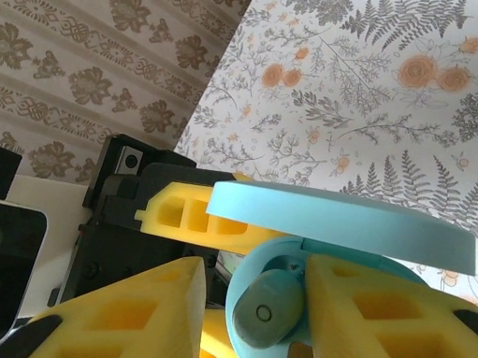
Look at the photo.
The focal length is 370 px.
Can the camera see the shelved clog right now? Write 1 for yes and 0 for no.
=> 0
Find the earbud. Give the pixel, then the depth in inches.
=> (x=267, y=316), 3.4 inches
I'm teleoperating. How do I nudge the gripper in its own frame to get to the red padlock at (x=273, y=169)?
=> I don't see a red padlock.
